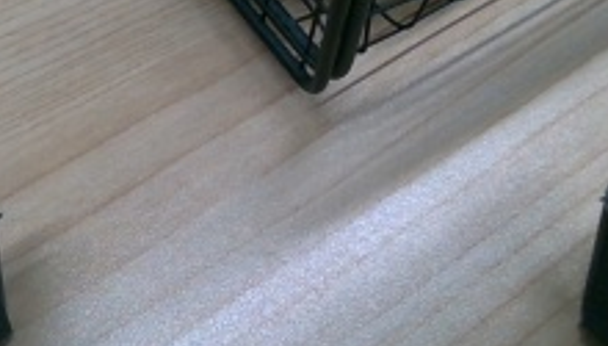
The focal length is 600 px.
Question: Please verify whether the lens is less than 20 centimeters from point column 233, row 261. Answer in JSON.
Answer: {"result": true}

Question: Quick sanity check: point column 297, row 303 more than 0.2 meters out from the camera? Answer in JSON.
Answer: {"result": false}

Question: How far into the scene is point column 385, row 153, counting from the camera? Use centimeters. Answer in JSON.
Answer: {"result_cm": 11.4}

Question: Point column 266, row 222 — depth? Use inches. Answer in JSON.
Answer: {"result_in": 4.1}

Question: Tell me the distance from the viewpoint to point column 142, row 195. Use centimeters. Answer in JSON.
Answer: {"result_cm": 10.5}

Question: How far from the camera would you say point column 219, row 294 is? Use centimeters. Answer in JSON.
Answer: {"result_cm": 9.9}

